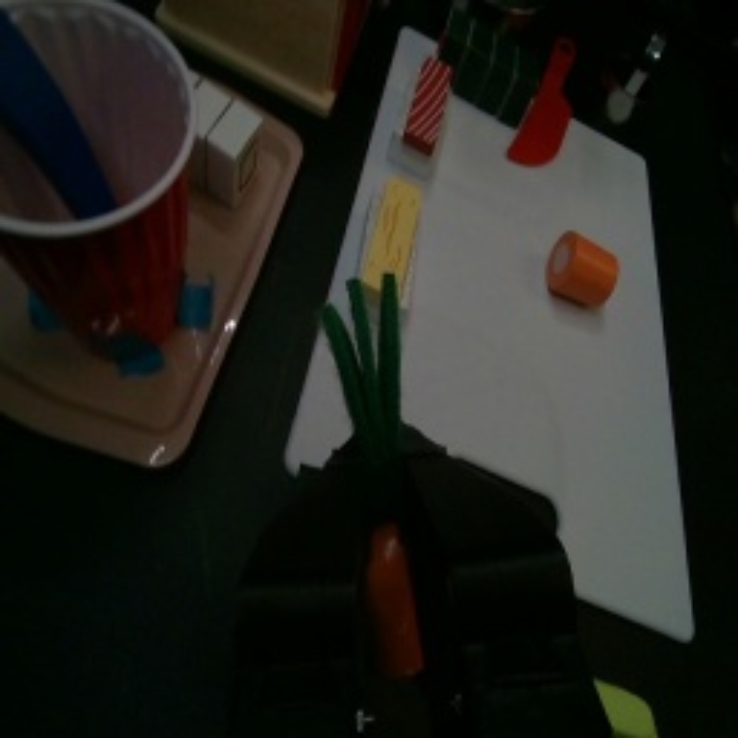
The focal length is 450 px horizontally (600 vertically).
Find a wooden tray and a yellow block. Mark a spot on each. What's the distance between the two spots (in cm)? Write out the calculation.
Wooden tray: pixel (174, 390), depth ≈ 25.3 cm
Yellow block: pixel (396, 232), depth ≈ 28.7 cm
Difference in the image plane ≈ 14.7 cm
Depth difference = 28.7 − 25.3 = 3.4 cm
Straight-line distance = √(difference in the image plane² + depth difference²) = √(14.7² + 3.4²) = 15.1 cm
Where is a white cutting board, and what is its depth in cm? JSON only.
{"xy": [549, 405], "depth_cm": 31.5}
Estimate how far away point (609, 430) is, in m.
0.321
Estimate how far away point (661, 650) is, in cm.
27.6
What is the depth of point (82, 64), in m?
0.197
